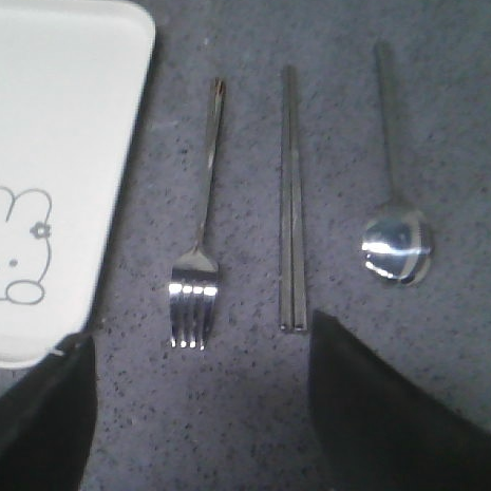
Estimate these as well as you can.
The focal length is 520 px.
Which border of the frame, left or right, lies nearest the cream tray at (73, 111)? Left
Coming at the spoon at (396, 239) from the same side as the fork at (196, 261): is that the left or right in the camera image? Left
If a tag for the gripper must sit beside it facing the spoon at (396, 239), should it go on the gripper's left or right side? Right
